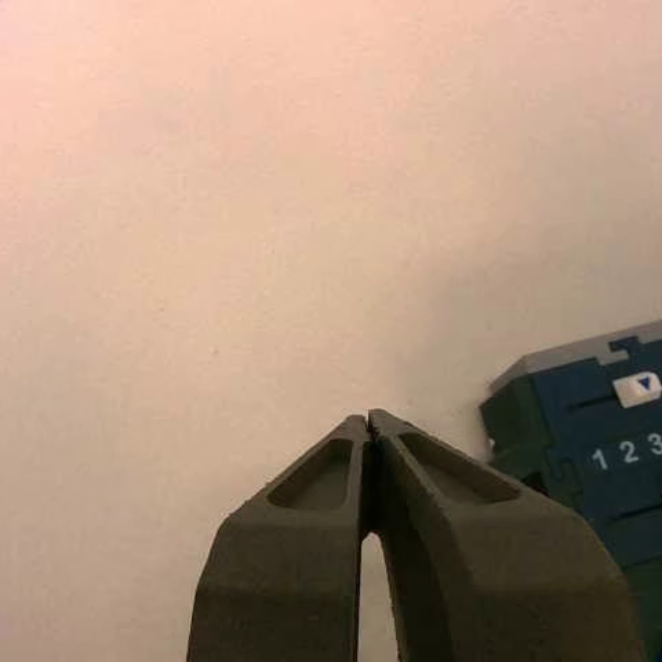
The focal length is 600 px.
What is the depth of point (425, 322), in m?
0.405
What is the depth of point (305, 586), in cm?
7.0
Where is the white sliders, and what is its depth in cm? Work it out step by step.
Position in the image: (640, 390)
Endpoints: (615, 395), (660, 383)
Size in pixels = sqrt((660 - 615)^2 + (395 - 383)^2) = 47 px
True size ≈ 2.2 cm
Distance = focal length * true size / size in pixels = 600 * 2.2 / 47 = 28.1 cm
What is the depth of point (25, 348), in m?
0.407
